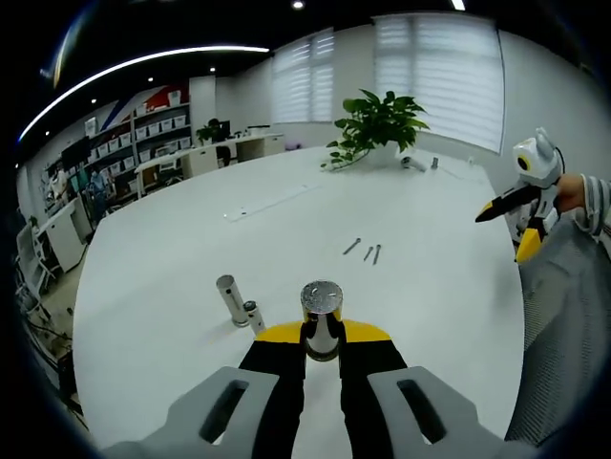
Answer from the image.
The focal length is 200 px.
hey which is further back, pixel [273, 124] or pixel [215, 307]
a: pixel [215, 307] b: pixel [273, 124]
b
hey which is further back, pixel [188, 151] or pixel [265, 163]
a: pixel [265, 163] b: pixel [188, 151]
b
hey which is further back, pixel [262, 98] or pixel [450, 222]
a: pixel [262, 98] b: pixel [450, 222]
a
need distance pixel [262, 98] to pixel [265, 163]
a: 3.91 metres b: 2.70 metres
a
